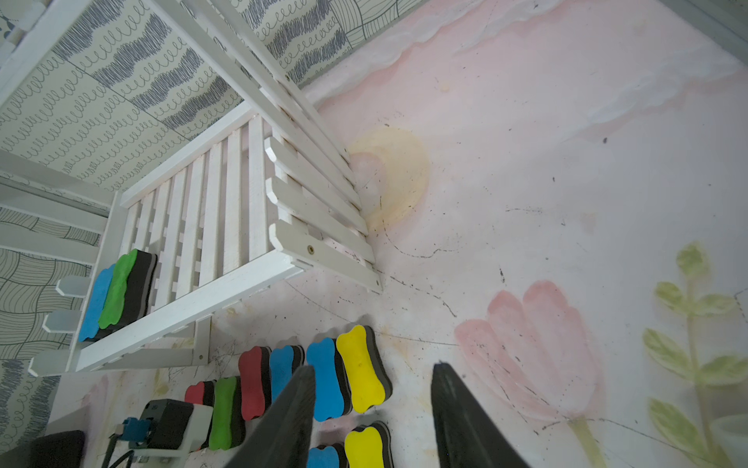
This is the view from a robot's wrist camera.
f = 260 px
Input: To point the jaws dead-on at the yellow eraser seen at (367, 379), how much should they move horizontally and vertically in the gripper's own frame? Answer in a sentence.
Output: Move 0.4 centimetres to the left and 14.9 centimetres down.
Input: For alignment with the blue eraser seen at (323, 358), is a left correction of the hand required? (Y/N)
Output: Y
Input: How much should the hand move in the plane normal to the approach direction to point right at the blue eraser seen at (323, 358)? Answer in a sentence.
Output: To center the blue eraser seen at (323, 358) on the tool axis, the gripper moves 5.2 centimetres to the left and 15.7 centimetres down.
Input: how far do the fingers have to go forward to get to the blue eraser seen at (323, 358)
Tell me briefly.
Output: 13.4 centimetres from the fingertips.
